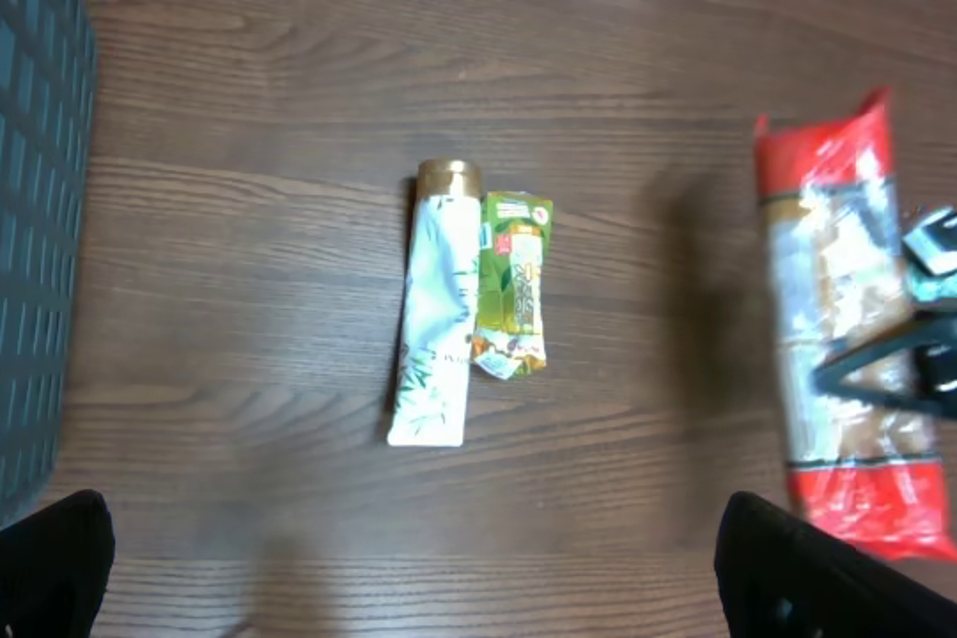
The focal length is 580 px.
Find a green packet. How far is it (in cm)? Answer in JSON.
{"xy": [514, 213], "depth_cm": 43.1}
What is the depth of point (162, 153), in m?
0.422
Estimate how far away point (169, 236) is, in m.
0.419
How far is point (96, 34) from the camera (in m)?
0.418
